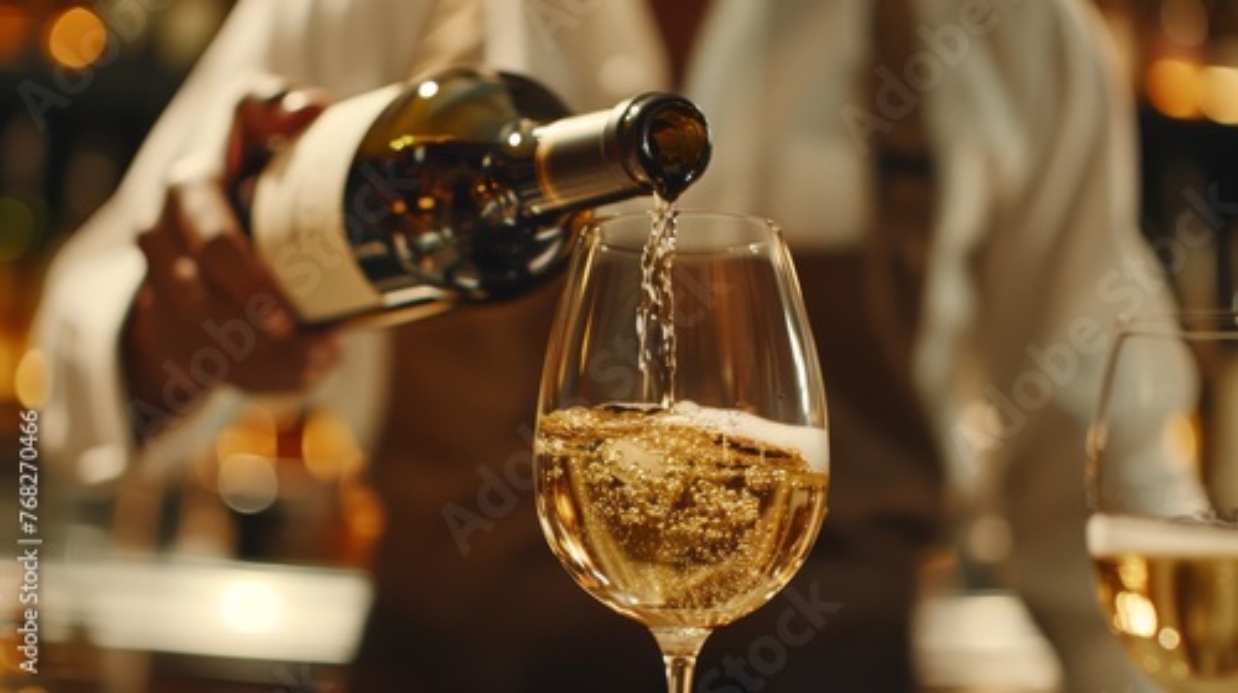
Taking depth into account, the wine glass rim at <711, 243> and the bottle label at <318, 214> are 0.19 m apart.
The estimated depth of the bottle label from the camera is 0.88 m.
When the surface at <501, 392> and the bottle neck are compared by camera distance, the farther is the surface at <501, 392>.
